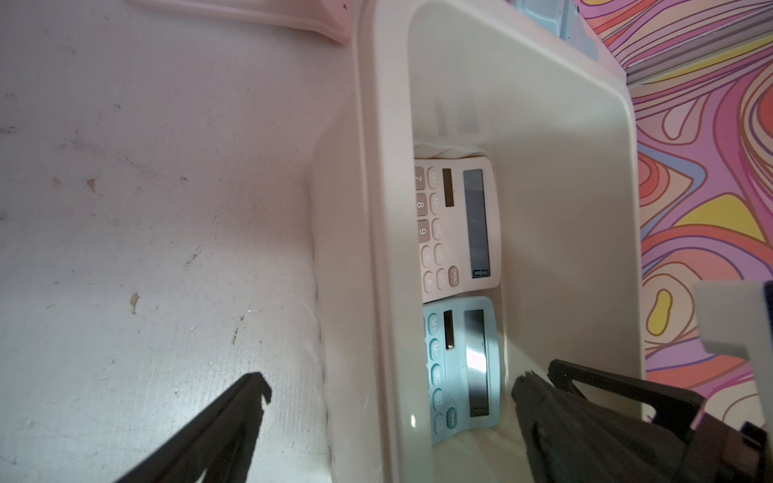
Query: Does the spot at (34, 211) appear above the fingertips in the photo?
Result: Yes.
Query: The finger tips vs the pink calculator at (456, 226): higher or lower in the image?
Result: The finger tips are lower in the image.
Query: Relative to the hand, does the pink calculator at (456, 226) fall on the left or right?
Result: Right for the pink calculator at (456, 226).
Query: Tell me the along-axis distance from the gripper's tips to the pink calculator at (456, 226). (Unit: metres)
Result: Still 0.16 metres.
